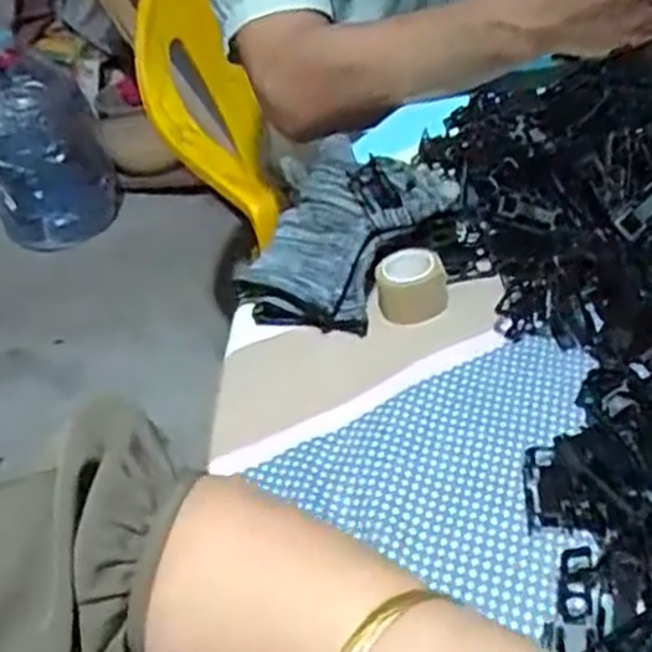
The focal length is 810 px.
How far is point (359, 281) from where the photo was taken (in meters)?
0.456

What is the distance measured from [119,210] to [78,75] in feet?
1.825

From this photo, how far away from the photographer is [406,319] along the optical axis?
44.3cm

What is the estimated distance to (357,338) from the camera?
17.90 inches

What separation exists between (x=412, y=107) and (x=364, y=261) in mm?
268

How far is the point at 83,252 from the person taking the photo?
228.1 cm

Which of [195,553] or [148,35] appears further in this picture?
[148,35]

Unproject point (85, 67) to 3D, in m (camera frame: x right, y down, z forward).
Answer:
(-0.705, -0.763, 2.547)

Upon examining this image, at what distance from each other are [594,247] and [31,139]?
1.969 m

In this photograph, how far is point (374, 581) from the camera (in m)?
0.252

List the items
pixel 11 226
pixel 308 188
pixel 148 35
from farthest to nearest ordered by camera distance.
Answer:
1. pixel 11 226
2. pixel 148 35
3. pixel 308 188

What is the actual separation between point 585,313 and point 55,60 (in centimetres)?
239.3

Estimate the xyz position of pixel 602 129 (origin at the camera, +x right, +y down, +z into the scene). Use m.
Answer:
(0.147, -0.104, 0.424)

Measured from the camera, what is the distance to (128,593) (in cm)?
26.6

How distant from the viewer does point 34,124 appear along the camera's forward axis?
2118 mm

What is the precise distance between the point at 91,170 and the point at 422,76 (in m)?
1.592

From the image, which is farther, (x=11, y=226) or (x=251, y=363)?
(x=11, y=226)

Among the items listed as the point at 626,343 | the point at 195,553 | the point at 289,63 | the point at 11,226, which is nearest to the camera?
the point at 195,553

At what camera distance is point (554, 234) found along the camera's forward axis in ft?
1.413

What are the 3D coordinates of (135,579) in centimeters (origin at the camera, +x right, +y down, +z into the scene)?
(-6.1, 8.2, 26.8)

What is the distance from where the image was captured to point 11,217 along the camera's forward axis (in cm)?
231.8

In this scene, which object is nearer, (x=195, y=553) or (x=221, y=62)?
(x=195, y=553)

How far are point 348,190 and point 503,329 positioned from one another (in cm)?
13.1
